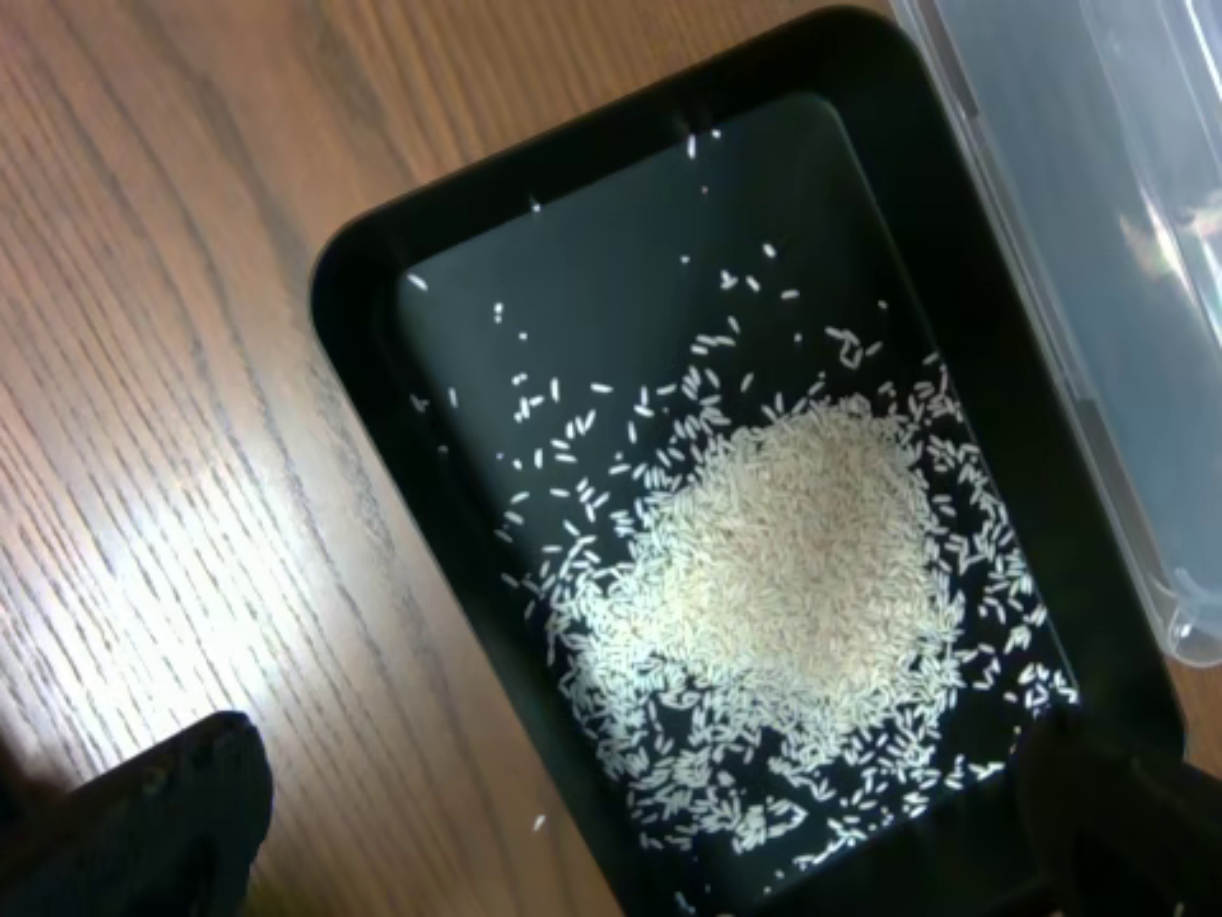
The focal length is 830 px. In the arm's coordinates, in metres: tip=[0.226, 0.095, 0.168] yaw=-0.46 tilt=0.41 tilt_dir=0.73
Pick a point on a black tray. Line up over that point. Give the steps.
Black tray: at (831, 179)
Going straight down, the gripper lands at: (546, 525)
Error right in the picture ≈ 0.091 m
Error up in the picture ≈ 0.113 m
Picture right, in the arm's axes = (cos(yaw), sin(yaw)) = (cos(-0.46), sin(-0.46)) = (0.896, -0.444)
Picture up, in the arm's axes = (-sin(yaw), cos(yaw)) = (0.444, 0.896)
Move = error right * picture right + error up * picture up = 0.091 * (0.896, -0.444) + 0.113 * (0.444, 0.896) = (0.132, 0.061) m
New position = tip + move = (0.226, 0.095) + (0.132, 0.061) = (0.358, 0.156) m
Length of the move = sqrt(0.132^2 + 0.061^2) = 0.145 m
Lined up already (within 0.02 m)? 0.145 >= 0.02, so no
